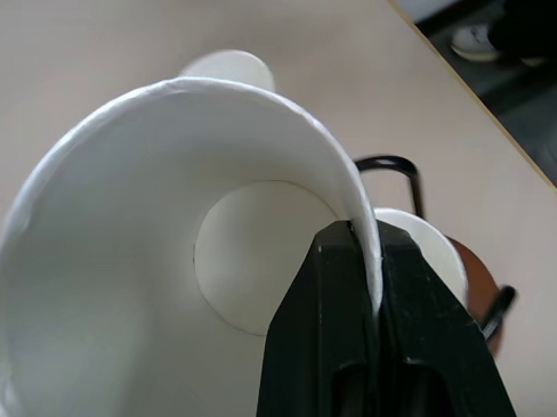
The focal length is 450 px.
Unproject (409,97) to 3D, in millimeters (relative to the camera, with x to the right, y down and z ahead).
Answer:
(96, -82, 323)

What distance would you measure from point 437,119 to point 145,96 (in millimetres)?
281

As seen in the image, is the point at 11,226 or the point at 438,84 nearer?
the point at 11,226

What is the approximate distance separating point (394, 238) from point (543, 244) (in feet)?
0.767

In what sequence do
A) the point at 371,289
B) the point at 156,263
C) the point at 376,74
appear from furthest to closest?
the point at 376,74 → the point at 156,263 → the point at 371,289

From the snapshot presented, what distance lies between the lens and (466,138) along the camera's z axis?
0.300m

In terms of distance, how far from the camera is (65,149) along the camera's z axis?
71 millimetres

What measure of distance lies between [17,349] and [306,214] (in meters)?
0.084

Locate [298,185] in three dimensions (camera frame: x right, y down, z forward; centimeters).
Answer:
(0.6, -0.7, 13.6)

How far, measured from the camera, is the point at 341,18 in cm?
36.5

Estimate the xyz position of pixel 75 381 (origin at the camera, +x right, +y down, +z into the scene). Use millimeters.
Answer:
(-38, 32, 86)

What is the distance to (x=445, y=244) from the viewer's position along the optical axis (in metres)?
0.177

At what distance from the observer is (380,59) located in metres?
0.341

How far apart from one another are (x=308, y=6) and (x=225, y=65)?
0.482 ft

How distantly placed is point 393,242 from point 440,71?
11.32 inches

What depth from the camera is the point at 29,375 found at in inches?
3.05

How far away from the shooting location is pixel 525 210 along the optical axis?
27.1cm

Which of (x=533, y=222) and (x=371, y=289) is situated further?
(x=533, y=222)

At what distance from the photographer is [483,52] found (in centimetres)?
100.1

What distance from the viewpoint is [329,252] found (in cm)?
7.2

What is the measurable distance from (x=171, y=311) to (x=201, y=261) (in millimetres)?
21

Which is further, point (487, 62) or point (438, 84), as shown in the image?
point (487, 62)

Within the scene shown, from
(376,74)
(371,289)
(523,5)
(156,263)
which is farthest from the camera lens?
(523,5)
